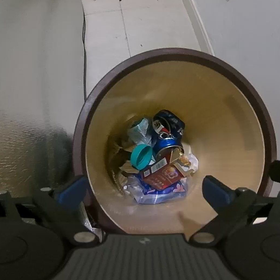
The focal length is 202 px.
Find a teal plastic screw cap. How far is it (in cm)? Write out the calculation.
Position in the image: (141, 156)
Edges: (137, 169), (145, 144)
Span in the image = sqrt((145 - 137)^2 + (169 - 144)^2) = 26 px
True span ≈ 5.1 cm
Depth = focal length * true span / span in the image = 202 * 5.1 / 26 = 39.6 cm
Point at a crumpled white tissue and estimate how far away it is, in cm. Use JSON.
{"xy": [191, 161], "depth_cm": 41.8}
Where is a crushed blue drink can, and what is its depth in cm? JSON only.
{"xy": [168, 134], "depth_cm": 38.0}
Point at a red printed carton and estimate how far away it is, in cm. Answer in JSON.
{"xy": [163, 175], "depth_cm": 37.6}
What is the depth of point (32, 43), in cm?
26.9
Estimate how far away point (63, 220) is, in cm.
7.0
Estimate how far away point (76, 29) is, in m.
0.60
